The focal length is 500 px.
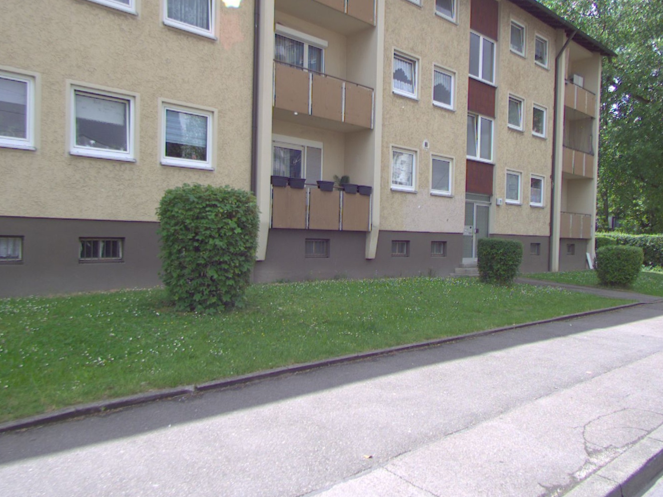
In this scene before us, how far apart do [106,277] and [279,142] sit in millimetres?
5804

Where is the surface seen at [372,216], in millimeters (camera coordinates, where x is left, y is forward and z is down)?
(-1140, 13867, -865)

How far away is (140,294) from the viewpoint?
8173 mm

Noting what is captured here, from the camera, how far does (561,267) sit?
21746 mm

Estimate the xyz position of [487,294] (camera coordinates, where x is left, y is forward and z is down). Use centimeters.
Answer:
(-344, 1117, 98)

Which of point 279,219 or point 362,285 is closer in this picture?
point 362,285

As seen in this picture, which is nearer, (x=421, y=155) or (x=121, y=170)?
(x=121, y=170)

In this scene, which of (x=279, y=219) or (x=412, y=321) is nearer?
(x=412, y=321)

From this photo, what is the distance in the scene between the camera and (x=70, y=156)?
882cm

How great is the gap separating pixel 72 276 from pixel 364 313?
5410 mm

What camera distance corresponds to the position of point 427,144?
51.2 ft

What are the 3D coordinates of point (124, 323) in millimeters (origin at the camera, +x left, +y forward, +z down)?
(2616, 6153, 914)

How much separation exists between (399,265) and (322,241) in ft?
10.2

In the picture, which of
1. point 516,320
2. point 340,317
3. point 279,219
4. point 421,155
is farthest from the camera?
point 421,155

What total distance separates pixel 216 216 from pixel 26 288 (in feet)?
13.4

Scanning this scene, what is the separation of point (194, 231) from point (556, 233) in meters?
18.0

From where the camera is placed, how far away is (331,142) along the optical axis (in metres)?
14.3

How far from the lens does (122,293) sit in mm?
8274

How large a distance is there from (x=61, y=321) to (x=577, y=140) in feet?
80.7

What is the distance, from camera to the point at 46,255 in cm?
862

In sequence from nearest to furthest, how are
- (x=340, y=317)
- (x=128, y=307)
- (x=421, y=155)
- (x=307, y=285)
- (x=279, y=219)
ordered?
(x=128, y=307) < (x=340, y=317) < (x=307, y=285) < (x=279, y=219) < (x=421, y=155)

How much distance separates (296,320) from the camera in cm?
706

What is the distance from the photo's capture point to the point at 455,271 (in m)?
16.6
